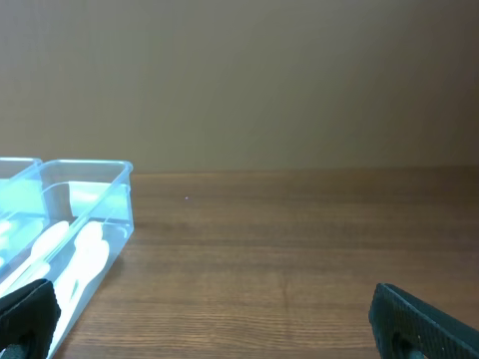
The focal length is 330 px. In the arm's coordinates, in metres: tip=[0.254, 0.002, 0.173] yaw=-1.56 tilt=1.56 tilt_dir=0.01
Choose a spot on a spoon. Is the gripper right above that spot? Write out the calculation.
Spoon: at (98, 253)
Spot straight below the gripper: below the image
Offset right in the image ≈ -0.141 m
Offset up in the image ≈ 0.233 m
Image right, in the arm's axes = (cos(yaw), sin(yaw)) = (cos(-1.56), sin(-1.56)) = (0.011, -1.000)
Image up, in the arm's axes = (-sin(yaw), cos(yaw)) = (1.000, 0.011)
Move = offset right * image right + offset up * image up = -0.141 * (0.011, -1.000) + 0.233 * (1.000, 0.011) = (0.231, 0.144) m
Goal = tip + move = (0.254, 0.002) + (0.231, 0.144) = (0.485, 0.146) m
Distance to move = sqrt(0.231^2 + 0.144^2) = 0.272 m
Lined up (within 0.02 m)? 0.272 >= 0.02, so no
